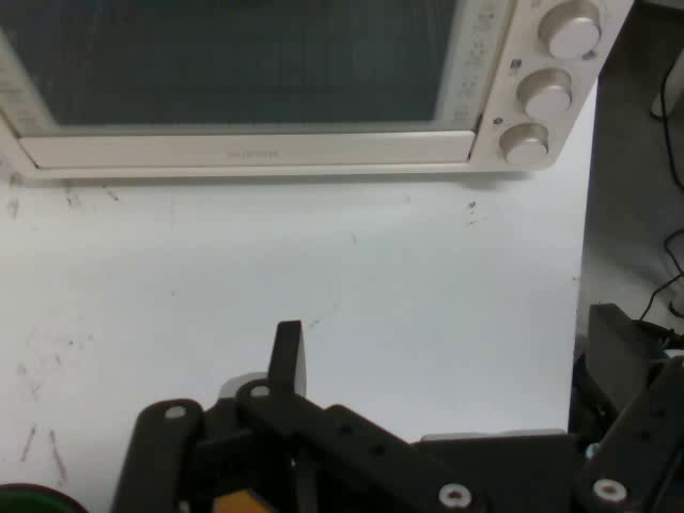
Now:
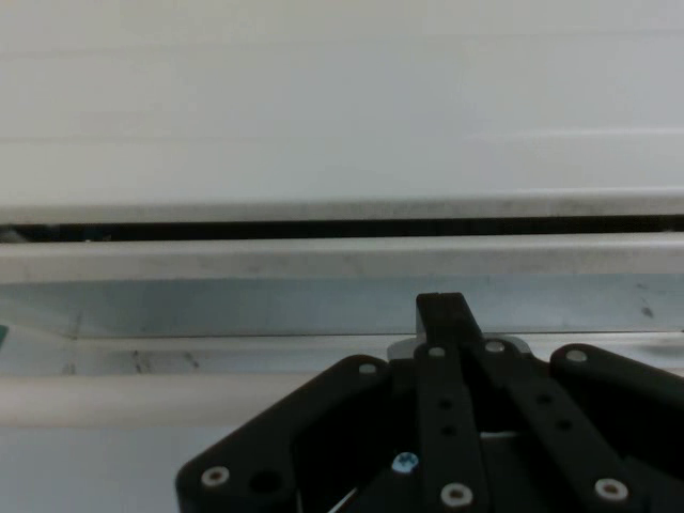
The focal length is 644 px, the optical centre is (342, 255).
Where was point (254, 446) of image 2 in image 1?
on the gripper
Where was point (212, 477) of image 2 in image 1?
on the gripper
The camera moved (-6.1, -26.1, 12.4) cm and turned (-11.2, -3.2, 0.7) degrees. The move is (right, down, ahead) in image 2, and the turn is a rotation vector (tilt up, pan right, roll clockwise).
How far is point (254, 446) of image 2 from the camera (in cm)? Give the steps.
Match in image 1: it moves with the camera, so can't triangulate
Depth by eye ≈ 11.4 cm
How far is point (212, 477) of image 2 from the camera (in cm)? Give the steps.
Match in image 1: it moves with the camera, so can't triangulate
Depth by eye ≈ 10.7 cm
